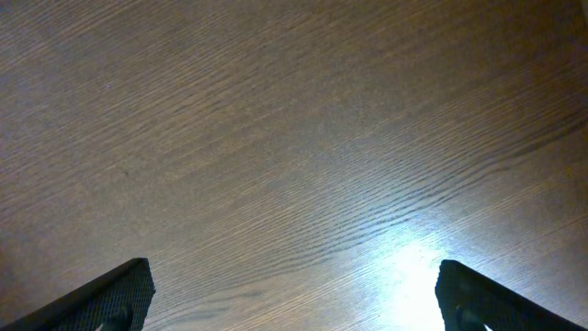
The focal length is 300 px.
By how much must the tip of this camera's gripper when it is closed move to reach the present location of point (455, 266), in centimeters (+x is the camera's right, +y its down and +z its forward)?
(4.8, -0.5, -0.9)

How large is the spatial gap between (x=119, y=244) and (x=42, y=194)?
0.078m

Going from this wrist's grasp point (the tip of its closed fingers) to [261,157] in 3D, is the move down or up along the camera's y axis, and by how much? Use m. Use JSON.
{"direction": "up", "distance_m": 0.041}

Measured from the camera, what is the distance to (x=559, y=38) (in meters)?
0.264

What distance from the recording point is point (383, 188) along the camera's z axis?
0.277m

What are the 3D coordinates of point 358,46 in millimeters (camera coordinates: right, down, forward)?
(58, -101, 255)

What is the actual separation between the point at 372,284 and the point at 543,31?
0.278m

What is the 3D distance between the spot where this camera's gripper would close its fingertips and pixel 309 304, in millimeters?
224

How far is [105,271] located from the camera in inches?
10.80

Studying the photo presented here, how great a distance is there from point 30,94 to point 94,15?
0.085 metres

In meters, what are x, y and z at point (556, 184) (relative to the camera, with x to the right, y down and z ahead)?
(0.258, 0.019, 0.287)

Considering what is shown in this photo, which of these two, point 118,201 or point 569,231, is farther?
point 569,231

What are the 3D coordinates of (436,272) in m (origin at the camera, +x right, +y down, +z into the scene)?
(0.145, 0.108, 0.295)

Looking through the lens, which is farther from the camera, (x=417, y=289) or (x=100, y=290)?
(x=417, y=289)

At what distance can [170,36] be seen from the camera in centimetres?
24.4

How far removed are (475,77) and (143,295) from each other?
298 mm

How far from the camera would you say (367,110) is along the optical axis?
0.867 feet

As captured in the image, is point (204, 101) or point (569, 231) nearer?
point (204, 101)

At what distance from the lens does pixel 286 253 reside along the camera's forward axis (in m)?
0.282

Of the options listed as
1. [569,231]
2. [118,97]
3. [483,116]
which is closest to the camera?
[118,97]

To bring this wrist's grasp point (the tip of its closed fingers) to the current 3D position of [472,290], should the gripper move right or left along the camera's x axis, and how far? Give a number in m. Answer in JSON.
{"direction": "right", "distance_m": 0.047}

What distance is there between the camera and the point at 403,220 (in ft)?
0.931

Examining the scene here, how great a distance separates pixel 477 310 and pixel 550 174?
0.295 m

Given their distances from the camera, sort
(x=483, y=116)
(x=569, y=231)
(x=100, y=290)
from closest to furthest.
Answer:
(x=100, y=290) < (x=483, y=116) < (x=569, y=231)

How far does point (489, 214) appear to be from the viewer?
28.8 centimetres

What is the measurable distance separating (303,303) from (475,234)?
7.17 inches

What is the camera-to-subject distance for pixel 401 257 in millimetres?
290
